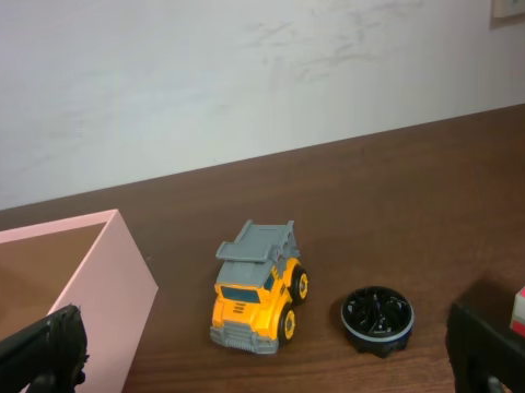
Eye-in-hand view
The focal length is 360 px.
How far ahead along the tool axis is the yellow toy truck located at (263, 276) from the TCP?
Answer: For the fingertips to be even with the yellow toy truck located at (263, 276), the arm must advance 14.5 cm.
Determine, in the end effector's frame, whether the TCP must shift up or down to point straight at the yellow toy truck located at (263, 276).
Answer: In the gripper frame, pointing straight at the yellow toy truck located at (263, 276) requires the gripper to move down.
